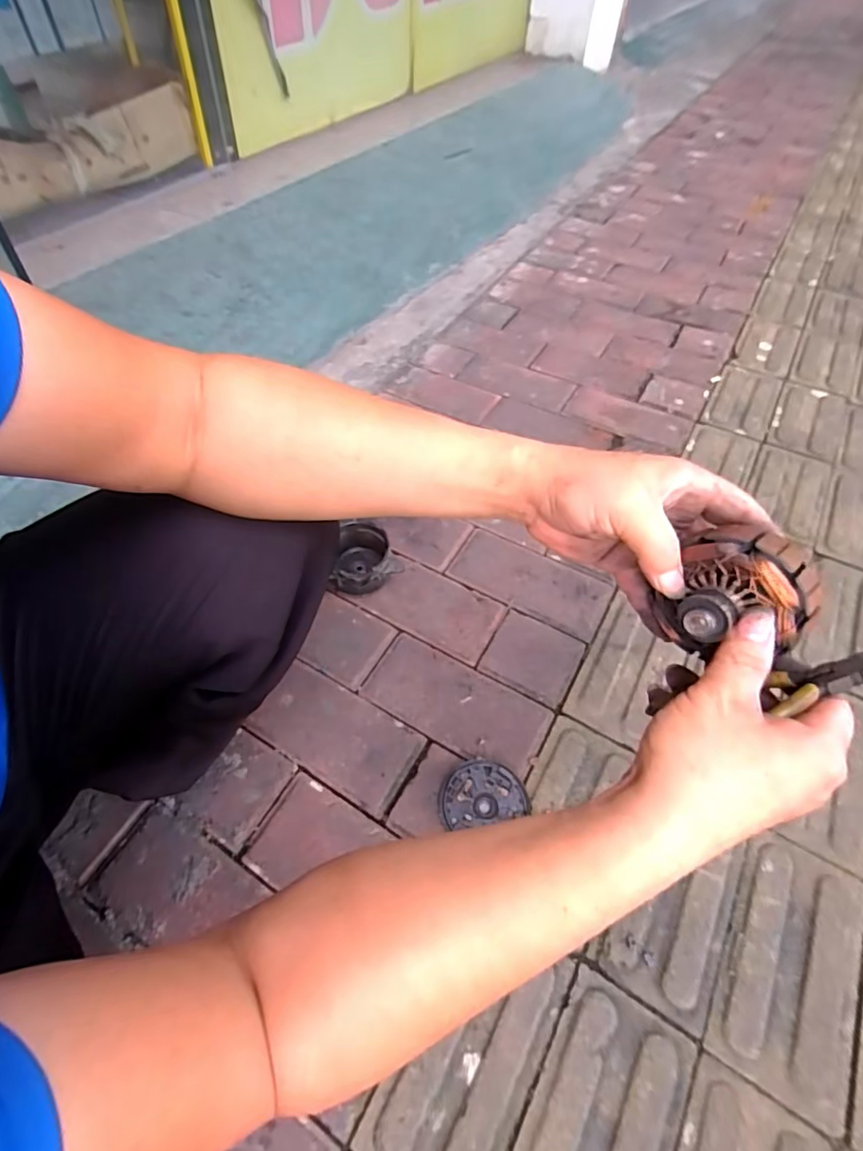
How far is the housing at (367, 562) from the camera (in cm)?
79.7
